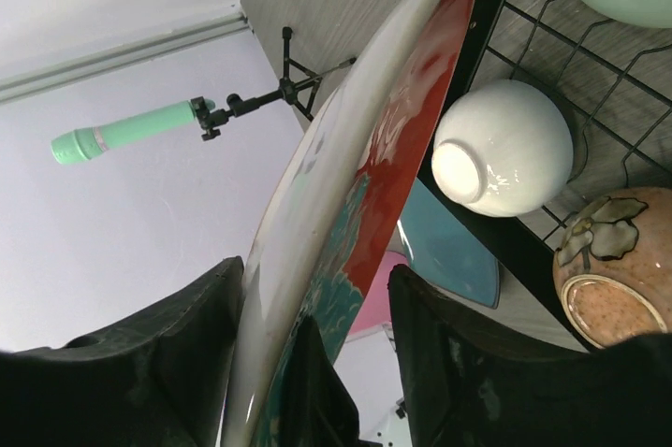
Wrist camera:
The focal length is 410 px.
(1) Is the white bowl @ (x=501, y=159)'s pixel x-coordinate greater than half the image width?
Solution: yes
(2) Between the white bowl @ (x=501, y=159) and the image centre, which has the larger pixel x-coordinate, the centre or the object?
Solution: the object
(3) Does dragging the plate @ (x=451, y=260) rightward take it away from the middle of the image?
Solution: yes
